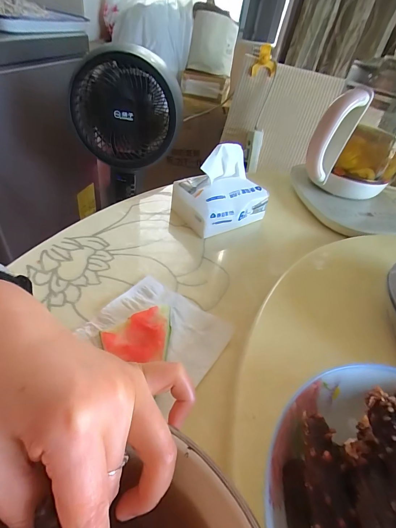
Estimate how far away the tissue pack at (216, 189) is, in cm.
45.0
